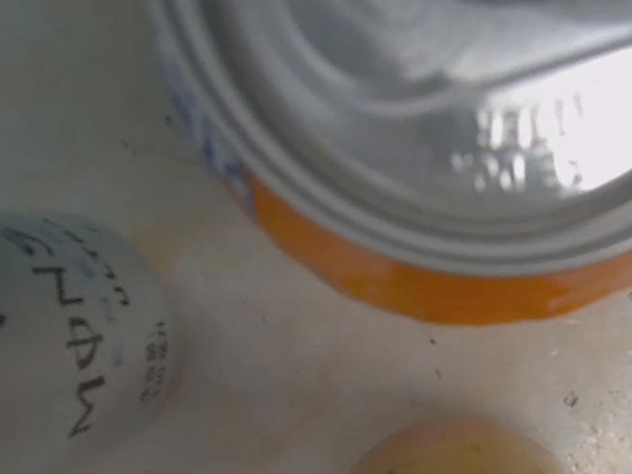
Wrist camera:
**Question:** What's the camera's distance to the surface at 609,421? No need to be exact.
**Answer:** roughly 151 mm

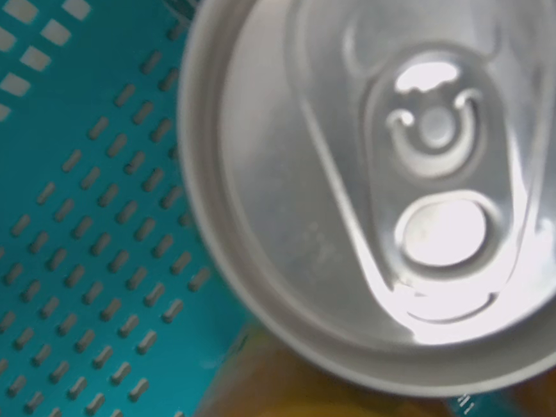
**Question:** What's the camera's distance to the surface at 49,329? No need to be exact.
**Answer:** roughly 165 mm

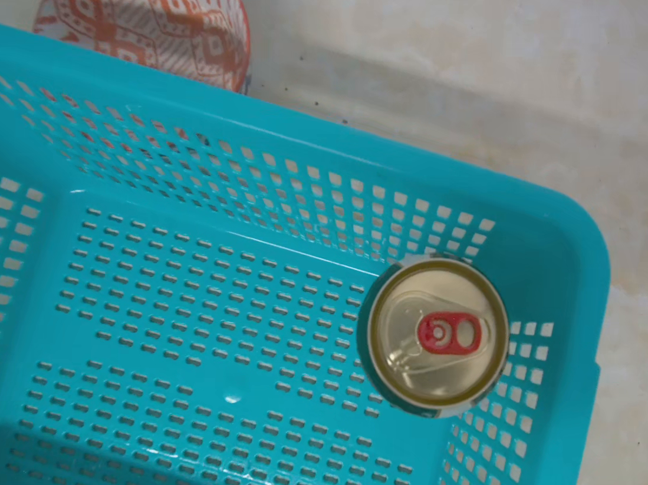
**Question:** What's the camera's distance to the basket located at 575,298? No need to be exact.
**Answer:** roughly 151 mm

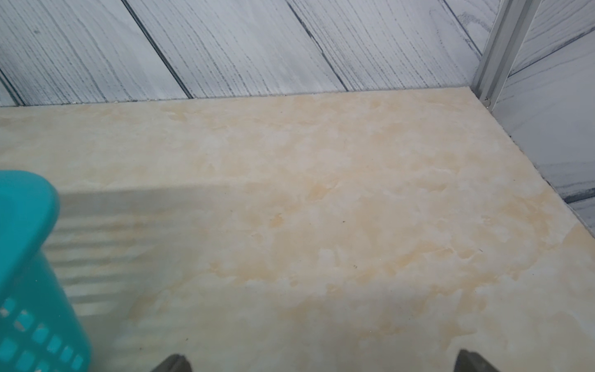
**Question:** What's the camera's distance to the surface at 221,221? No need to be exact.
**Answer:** roughly 240 mm

